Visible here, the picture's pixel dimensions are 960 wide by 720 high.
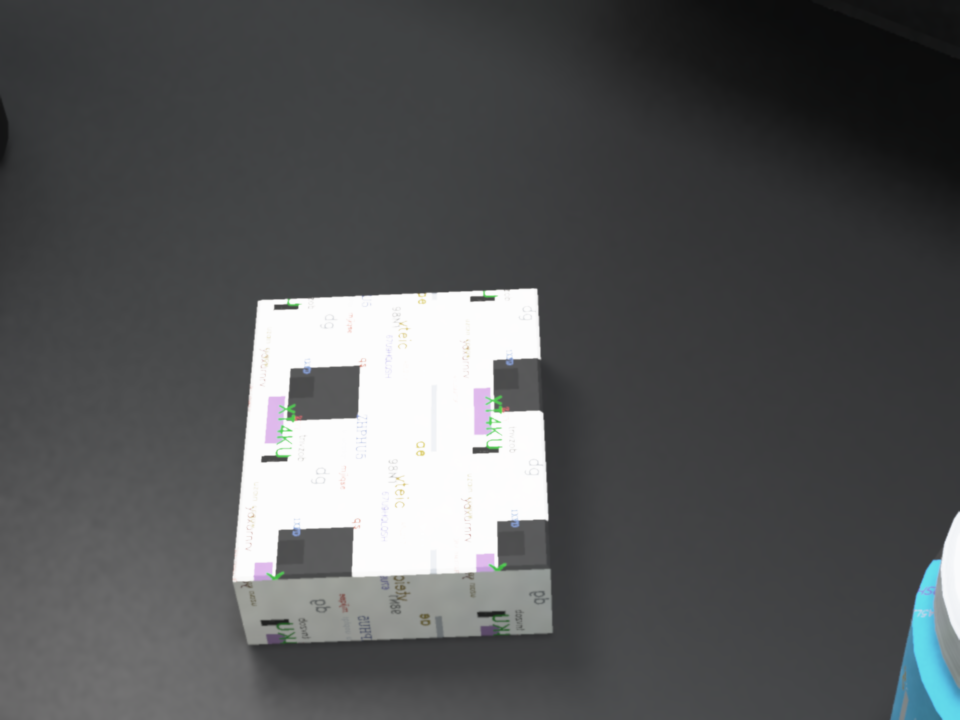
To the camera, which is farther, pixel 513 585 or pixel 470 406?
pixel 470 406

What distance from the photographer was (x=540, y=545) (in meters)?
0.441

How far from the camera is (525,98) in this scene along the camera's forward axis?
59.3cm

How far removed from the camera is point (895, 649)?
0.450 m

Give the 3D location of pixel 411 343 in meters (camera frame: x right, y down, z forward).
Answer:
(-0.018, -0.004, 0.486)

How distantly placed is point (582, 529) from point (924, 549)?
0.278 feet

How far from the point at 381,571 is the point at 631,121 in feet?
0.662

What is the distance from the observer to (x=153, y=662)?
1.499 feet

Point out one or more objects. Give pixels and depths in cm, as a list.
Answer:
- box (394,470): 45.8 cm

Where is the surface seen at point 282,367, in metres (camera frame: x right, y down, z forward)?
(-0.050, 0.002, 0.483)

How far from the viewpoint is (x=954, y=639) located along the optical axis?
0.340 meters

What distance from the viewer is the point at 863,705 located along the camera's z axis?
44.0cm

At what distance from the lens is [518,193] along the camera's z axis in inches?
22.18

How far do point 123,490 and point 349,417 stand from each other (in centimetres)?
6.8

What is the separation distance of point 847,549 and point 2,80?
314mm

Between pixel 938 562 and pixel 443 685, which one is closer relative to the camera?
pixel 938 562

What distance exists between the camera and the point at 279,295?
53.9 cm

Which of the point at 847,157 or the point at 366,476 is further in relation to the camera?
the point at 847,157
